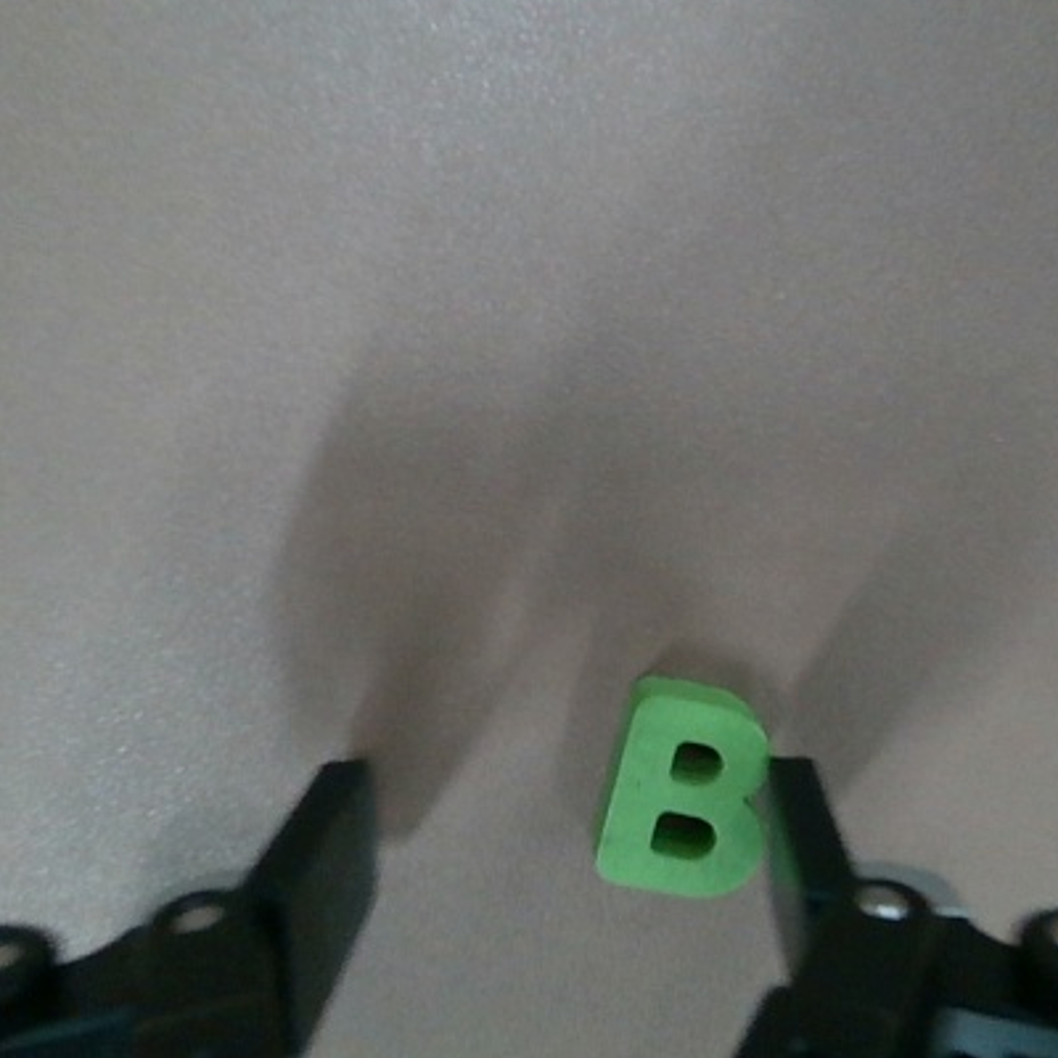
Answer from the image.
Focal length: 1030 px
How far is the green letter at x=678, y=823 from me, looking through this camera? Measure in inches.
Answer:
approximately 6.1in
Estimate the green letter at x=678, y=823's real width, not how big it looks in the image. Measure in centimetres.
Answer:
approximately 2.0cm
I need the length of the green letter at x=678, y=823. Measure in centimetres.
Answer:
approximately 3.1cm
